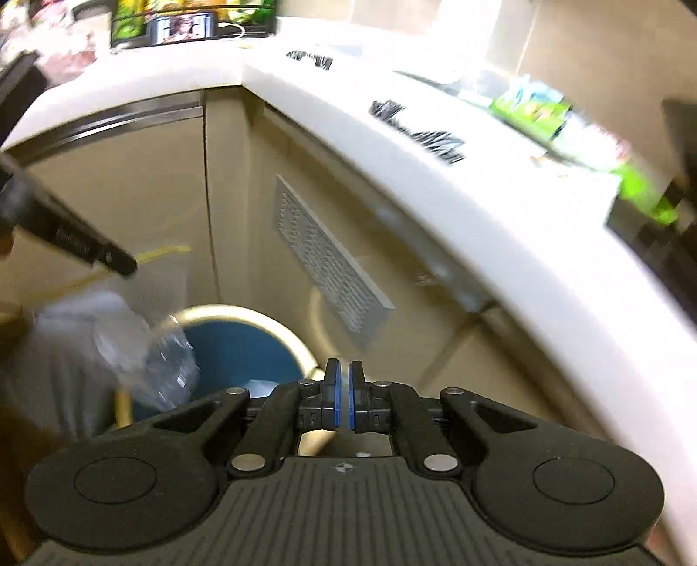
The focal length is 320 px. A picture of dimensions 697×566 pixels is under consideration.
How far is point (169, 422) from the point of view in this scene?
68 mm

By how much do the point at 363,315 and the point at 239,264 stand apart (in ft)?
1.203

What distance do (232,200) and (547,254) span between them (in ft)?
1.575

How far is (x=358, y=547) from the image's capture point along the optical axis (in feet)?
0.118

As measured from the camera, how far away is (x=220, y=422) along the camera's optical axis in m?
0.070

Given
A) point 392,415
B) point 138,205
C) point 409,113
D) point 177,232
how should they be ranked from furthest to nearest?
1. point 177,232
2. point 138,205
3. point 409,113
4. point 392,415

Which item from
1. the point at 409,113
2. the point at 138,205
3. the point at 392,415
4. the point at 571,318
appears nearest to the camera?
the point at 392,415

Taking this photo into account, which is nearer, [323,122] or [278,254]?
[323,122]

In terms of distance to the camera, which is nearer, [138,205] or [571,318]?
[571,318]

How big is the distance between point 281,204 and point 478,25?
54.9 centimetres

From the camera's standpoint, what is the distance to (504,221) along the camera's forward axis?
14.9cm

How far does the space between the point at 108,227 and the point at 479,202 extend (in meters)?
0.484

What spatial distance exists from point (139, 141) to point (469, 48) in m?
0.625

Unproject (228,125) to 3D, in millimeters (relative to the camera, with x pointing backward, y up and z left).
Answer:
(-396, 236, 171)

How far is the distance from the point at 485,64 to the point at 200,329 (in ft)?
2.419

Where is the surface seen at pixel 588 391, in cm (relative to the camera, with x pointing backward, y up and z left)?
(-13.1, -5.3, -12.6)

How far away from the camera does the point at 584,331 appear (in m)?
0.128

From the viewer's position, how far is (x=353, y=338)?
14.43 inches

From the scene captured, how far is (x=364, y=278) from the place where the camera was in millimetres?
305

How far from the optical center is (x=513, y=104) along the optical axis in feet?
0.870

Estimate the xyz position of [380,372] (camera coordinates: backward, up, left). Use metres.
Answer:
(-0.339, -0.087, -0.033)

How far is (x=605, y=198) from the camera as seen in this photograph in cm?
18.3

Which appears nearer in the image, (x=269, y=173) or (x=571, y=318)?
(x=571, y=318)
